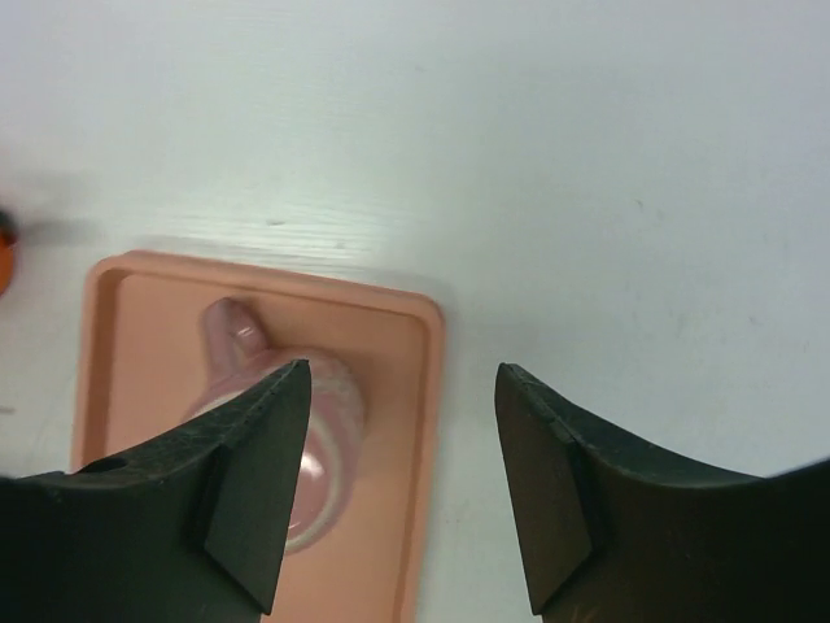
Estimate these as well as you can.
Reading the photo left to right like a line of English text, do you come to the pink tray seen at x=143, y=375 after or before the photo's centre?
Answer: before
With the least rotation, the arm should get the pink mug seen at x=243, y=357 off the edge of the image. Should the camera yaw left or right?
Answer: right
